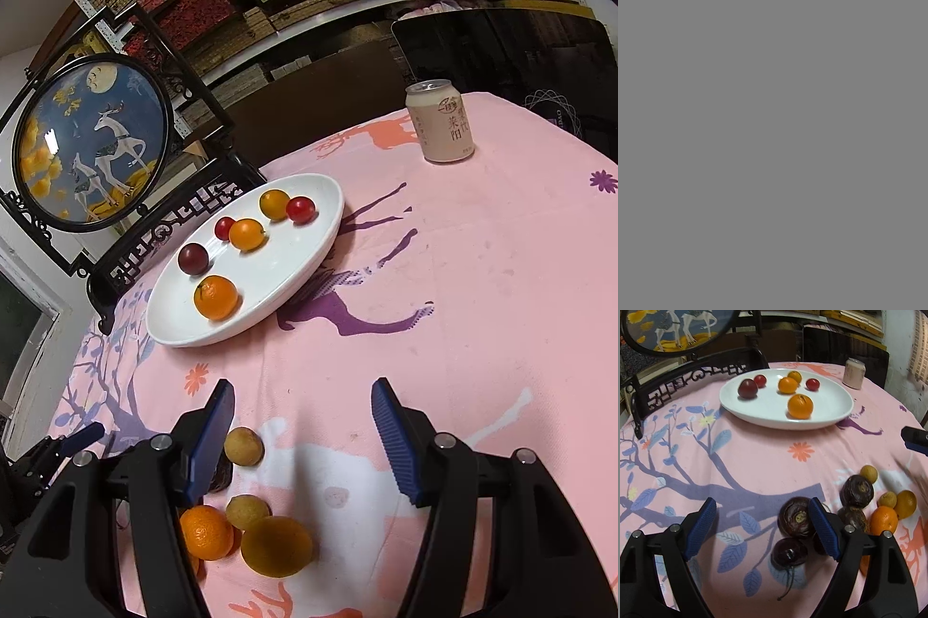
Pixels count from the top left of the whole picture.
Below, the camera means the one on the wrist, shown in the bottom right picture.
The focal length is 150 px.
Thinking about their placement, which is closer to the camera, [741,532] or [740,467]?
[741,532]

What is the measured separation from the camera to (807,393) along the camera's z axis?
0.951 feet

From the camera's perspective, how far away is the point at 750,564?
0.108 m

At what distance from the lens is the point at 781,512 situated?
0.417ft

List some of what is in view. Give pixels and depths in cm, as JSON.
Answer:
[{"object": "dark round fruit", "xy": [796, 519], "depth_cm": 12.1}]

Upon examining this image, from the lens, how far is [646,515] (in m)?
0.122

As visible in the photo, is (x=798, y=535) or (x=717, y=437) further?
(x=717, y=437)

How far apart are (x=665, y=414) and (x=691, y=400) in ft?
0.230

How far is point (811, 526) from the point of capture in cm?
11.7

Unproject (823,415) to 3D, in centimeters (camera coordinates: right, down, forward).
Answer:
(8.8, -8.3, 23.6)

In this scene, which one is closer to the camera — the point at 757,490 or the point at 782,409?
the point at 757,490

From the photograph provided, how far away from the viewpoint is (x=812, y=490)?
15.7 centimetres

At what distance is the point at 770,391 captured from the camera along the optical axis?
0.955 ft

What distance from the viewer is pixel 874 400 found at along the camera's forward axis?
31.6 cm

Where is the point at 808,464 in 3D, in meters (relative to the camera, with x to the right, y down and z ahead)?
(0.043, 0.001, 0.178)

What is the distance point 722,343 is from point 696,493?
1.078m

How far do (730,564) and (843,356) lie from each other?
254.0 cm

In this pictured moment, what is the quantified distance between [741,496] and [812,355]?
264.9cm
